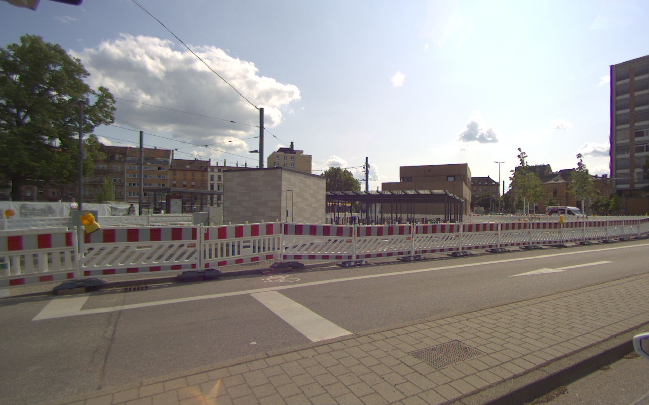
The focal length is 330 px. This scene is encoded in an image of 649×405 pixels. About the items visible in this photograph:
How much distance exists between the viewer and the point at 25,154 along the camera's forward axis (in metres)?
34.7

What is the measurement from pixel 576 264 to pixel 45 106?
50.0 meters

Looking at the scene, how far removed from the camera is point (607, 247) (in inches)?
499

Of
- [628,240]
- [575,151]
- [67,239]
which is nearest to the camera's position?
[67,239]

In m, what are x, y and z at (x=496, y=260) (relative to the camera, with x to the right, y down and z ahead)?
(4.86, 1.53, 9.55)

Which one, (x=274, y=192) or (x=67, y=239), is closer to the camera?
(x=67, y=239)

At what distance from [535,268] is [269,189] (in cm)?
844

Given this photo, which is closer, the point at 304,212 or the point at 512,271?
the point at 512,271

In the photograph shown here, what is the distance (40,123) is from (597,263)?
154ft

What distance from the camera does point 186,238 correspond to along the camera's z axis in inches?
281

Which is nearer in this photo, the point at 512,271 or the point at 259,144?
the point at 512,271

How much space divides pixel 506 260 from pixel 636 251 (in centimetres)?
545

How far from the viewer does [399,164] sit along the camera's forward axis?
48.1m

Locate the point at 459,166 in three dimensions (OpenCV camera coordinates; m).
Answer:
(17.78, -4.90, 44.62)

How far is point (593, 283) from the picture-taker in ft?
19.6

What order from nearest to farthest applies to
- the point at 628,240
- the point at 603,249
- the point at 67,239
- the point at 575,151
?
the point at 67,239 < the point at 603,249 < the point at 628,240 < the point at 575,151

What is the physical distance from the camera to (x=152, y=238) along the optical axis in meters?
6.84

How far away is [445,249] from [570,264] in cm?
336

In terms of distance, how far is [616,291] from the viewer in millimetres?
5405

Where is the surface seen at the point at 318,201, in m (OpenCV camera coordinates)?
(-0.39, -0.16, 14.83)

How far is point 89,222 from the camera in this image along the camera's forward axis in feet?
34.9

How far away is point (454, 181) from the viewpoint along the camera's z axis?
36.4 m

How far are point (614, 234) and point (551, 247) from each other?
8.33 meters
